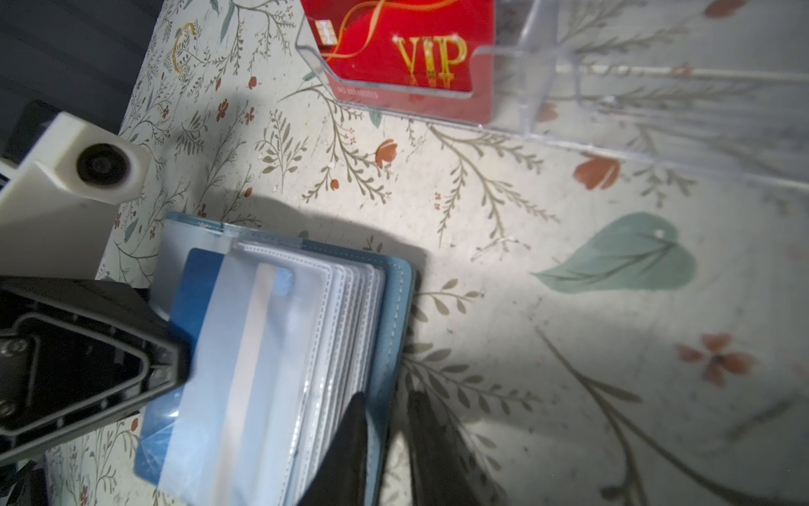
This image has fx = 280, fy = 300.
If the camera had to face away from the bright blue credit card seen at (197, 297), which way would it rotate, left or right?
right

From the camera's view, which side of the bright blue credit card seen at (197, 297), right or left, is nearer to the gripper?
right

